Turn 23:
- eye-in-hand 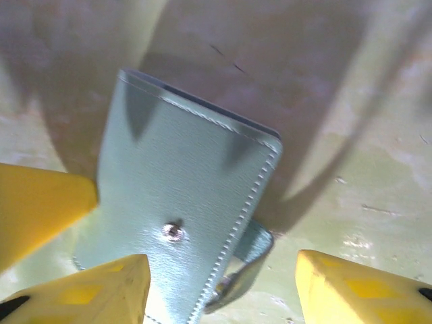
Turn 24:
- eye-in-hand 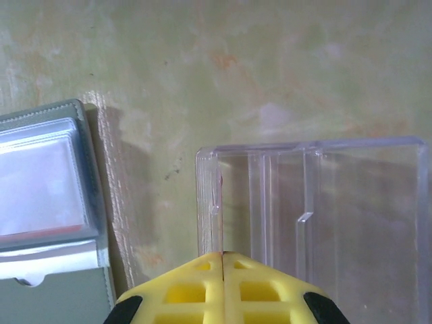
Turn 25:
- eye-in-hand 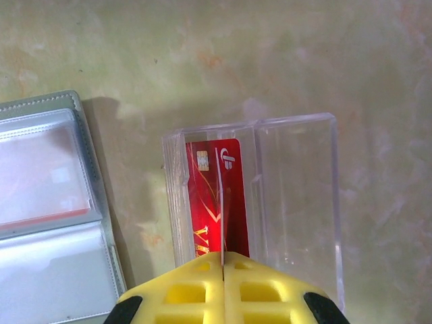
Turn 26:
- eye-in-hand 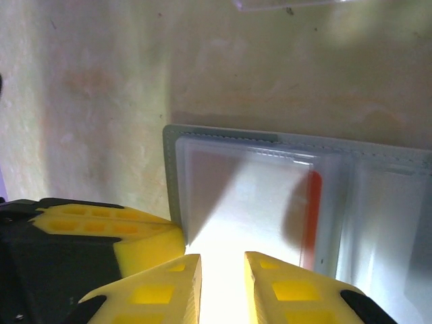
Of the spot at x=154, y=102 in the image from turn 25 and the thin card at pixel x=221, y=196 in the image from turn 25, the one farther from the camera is the spot at x=154, y=102 in the image from turn 25.
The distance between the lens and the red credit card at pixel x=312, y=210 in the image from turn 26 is 8.3 centimeters.
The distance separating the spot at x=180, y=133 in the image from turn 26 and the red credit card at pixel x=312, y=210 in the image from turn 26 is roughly 7.4 centimeters.
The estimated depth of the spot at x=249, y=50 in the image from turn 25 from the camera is 16.6 centimeters.
